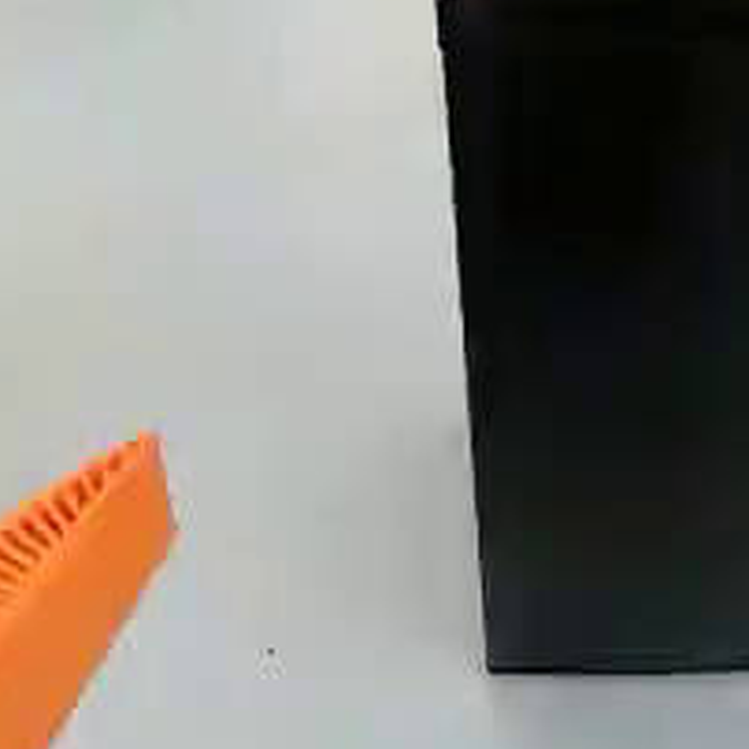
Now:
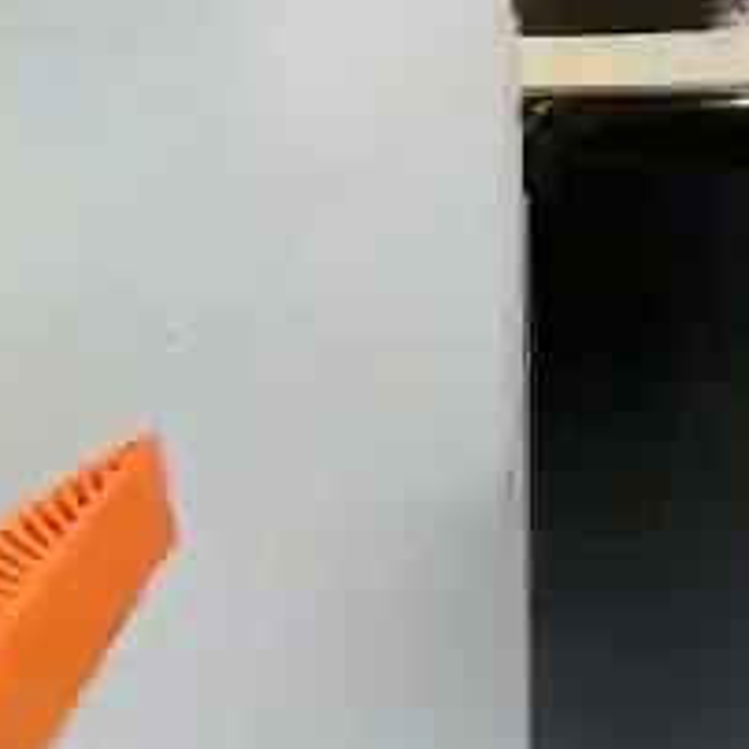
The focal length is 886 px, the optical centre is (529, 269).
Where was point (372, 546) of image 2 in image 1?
[361, 453]
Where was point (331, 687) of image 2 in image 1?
[317, 567]
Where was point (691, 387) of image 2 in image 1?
[590, 232]
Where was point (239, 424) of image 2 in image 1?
[246, 348]
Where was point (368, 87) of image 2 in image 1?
[381, 59]
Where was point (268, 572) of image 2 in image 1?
[266, 472]
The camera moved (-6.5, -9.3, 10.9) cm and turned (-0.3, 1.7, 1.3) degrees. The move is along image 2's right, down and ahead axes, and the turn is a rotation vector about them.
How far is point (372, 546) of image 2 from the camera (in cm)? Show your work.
Same point in image 1: (361, 453)
Lens distortion: small
Without the rotation = (361, 453) rotated by (0.3, -1.7, -1.3) degrees = (338, 453)
Shift in y = 453 - 546 = -93 px
Pixels from centre = 453 - 269 = 184 px
Depth = (focal length * move down - pixels from centre * move ahead) / shift = (886 * (-9.3) - 184 * 10.9) / (-93) = (-8239.8 - 2005.6) / (-93) = -10245.4 / (-93) = 110.2 cm
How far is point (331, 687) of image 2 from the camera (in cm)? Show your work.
Same point in image 1: (317, 567)
Lens distortion: small
Without the rotation = (317, 567) rotated by (0.3, -1.7, -1.3) degrees = (296, 569)
Shift in y = 569 - 687 = -118 px
Pixels from centre = 569 - 269 = 300 px
Depth = (focal length * move down - pixels from centre * move ahead) / shift = (886 * (-9.3) - 300 * 10.9) / (-118) = (-8239.8 - 3270) / (-118) = -11509.8 / (-118) = 97.5 cm
